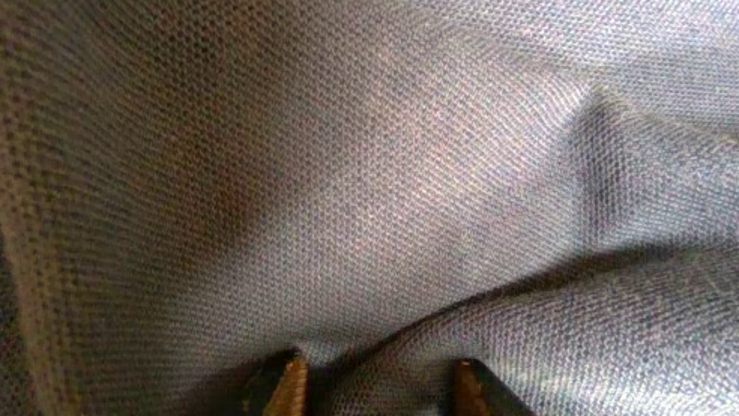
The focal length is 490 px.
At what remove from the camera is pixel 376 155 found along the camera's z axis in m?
0.080

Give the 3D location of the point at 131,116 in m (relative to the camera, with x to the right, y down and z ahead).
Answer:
(-0.033, -0.013, 0.067)

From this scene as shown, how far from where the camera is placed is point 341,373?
91mm

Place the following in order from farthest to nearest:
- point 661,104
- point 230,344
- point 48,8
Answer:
point 661,104
point 230,344
point 48,8

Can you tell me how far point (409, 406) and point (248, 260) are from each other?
0.131 feet

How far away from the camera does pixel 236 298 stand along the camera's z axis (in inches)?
3.09

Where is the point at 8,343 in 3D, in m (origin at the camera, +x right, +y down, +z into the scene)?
(-0.051, 0.019, 0.070)

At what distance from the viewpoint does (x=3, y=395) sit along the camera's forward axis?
7.1cm

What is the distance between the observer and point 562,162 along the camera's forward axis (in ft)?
0.312

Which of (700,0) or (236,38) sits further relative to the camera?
(700,0)

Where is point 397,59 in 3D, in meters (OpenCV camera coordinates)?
(0.005, -0.024, 0.078)

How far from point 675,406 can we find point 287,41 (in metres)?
0.095

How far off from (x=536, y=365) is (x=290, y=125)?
0.062 metres

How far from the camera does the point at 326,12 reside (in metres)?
0.074

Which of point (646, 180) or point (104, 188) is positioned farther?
point (646, 180)

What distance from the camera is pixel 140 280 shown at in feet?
0.232

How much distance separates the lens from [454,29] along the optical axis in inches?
3.33

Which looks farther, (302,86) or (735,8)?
(735,8)

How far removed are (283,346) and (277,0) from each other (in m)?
0.055

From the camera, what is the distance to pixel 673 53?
0.098 meters

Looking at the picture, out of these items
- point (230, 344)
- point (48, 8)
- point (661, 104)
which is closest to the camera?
point (48, 8)

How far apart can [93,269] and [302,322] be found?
0.033m
